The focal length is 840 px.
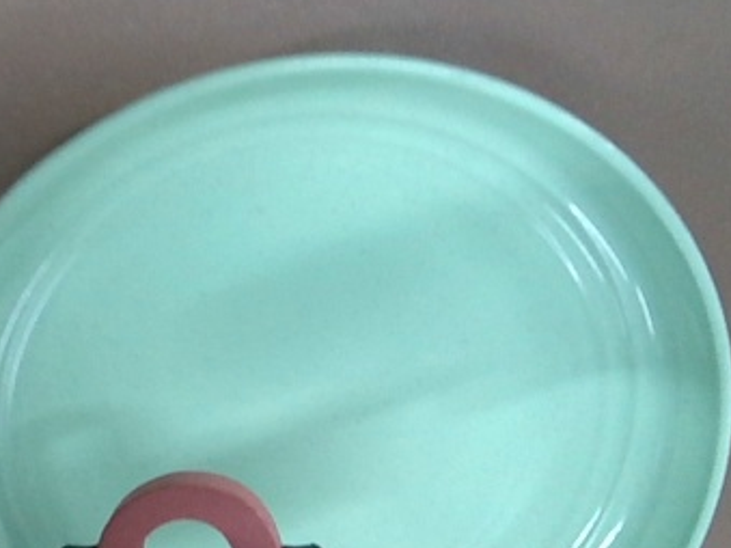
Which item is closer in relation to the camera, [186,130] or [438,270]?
[186,130]

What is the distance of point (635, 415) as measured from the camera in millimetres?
228

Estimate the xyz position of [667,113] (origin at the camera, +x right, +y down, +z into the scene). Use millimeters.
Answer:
(72, -39, 213)

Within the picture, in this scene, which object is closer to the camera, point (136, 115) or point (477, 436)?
point (136, 115)

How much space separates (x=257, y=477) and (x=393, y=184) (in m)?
0.085

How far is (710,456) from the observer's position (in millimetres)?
218

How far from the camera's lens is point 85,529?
0.695 ft

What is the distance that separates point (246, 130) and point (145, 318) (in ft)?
0.172

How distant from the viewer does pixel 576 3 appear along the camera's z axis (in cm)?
20.0

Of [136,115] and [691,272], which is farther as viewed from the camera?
[691,272]

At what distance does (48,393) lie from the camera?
0.198 m

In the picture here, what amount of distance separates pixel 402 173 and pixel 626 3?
6.5 centimetres

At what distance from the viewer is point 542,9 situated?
0.198 m

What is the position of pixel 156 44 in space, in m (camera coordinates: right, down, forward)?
(-0.047, -0.051, 0.182)

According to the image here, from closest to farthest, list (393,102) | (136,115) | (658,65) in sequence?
(136,115)
(393,102)
(658,65)

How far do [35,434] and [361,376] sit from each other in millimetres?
84

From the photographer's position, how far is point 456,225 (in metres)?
0.207

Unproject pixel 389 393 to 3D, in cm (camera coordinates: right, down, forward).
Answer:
(0.6, 3.1, 21.9)

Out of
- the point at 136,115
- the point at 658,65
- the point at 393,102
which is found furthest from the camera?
the point at 658,65

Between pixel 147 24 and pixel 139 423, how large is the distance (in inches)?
3.84

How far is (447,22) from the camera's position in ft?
0.638

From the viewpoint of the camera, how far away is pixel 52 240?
18.0cm
